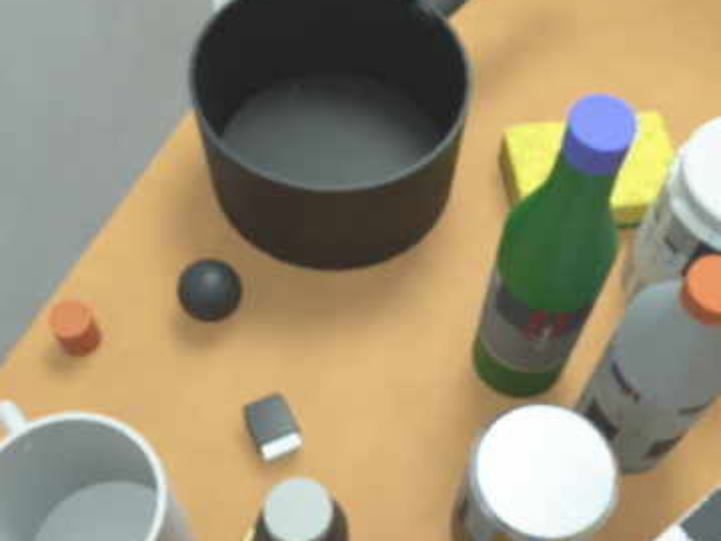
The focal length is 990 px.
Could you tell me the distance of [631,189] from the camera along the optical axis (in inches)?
25.40

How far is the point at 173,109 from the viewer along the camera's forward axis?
1.351 metres

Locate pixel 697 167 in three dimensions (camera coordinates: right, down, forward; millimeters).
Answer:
(183, -56, 530)

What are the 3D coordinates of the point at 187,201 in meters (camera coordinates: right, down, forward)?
(-0.114, -0.045, 0.673)

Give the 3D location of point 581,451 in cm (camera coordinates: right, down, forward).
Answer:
(10.8, 8.8, 47.1)

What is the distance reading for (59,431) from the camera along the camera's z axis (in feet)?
1.633

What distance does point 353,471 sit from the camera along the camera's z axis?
0.579 m

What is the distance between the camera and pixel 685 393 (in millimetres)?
472

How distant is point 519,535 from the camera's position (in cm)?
45.2

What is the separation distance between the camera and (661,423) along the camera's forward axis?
0.506 m

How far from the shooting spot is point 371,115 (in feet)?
2.323

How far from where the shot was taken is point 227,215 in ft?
2.157
